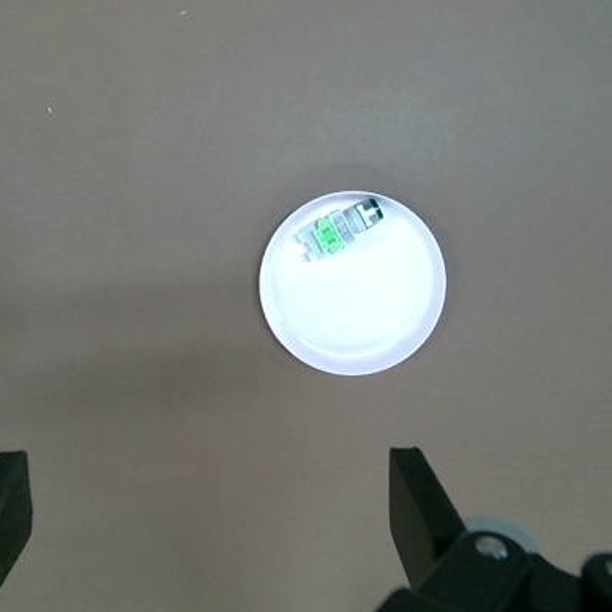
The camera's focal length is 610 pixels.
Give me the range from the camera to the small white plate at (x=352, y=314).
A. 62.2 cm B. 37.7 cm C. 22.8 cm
A
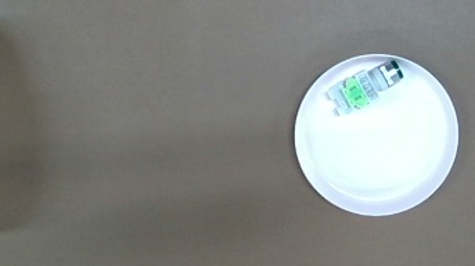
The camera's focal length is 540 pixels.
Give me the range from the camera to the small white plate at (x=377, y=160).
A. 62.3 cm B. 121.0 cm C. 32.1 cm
A
